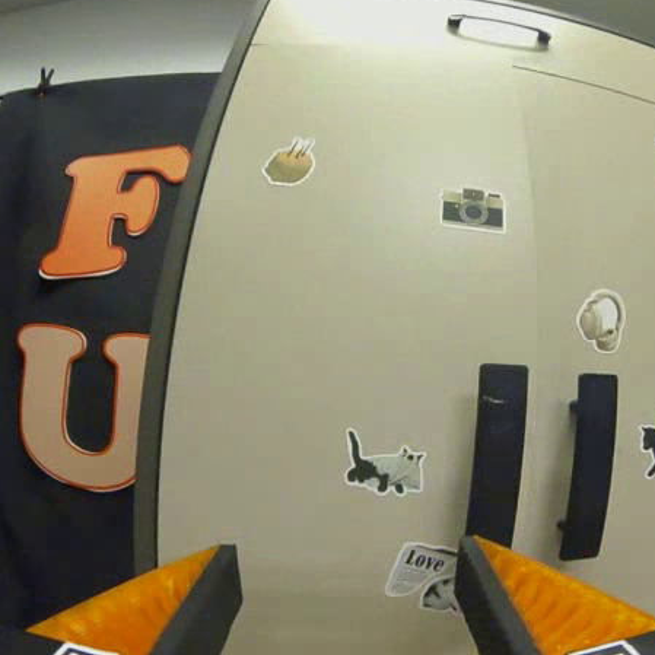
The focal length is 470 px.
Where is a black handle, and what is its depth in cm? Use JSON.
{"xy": [593, 410], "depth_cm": 25.2}
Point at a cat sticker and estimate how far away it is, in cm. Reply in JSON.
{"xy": [385, 471], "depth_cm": 28.4}
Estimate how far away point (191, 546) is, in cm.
27.5
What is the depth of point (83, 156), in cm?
79.0
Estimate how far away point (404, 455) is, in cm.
28.5
